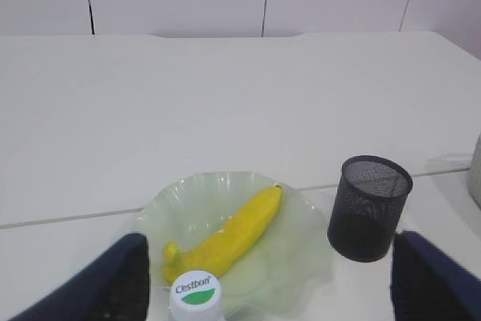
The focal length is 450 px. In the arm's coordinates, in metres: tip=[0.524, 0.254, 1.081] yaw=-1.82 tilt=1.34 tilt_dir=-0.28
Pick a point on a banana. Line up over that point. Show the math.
Banana: at (230, 232)
Going straight down, the gripper lands: below the picture
Gap right in the picture: about -0.002 m
Gap up in the picture: about 0.289 m
Picture right, in the arm's axes = (cos(yaw), sin(yaw)) = (cos(-1.82), sin(-1.82)) = (-0.247, -0.969)
Picture up, in the arm's axes = (-sin(yaw), cos(yaw)) = (0.969, -0.247)
Move = gap right * picture right + gap up * picture up = -0.002 * (-0.247, -0.969) + 0.289 * (0.969, -0.247) = (0.281, -0.069) m
Goal = tip + move = (0.524, 0.254) + (0.281, -0.069) = (0.805, 0.185) m
Length of the move = sqrt(0.281^2 + (-0.069)^2) = 0.289 m
Lined up to begin with (within 0.02 m)? 0.289 >= 0.02, so no
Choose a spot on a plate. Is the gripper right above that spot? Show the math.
Plate: at (309, 253)
Going straight down, the gripper lands: below the picture
Gap right in the picture: about 0.091 m
Gap up in the picture: about 0.279 m
Picture right, in the arm's axes = (cos(yaw), sin(yaw)) = (cos(-1.82), sin(-1.82)) = (-0.247, -0.969)
Picture up, in the arm's axes = (-sin(yaw), cos(yaw)) = (0.969, -0.247)
Move = gap right * picture right + gap up * picture up = 0.091 * (-0.247, -0.969) + 0.279 * (0.969, -0.247) = (0.248, -0.157) m
Goal = tip + move = (0.524, 0.254) + (0.248, -0.157) = (0.772, 0.097) m
Length of the move = sqrt(0.248^2 + (-0.157)^2) = 0.294 m
Lined up (within 0.02 m)? 0.294 >= 0.02, so no
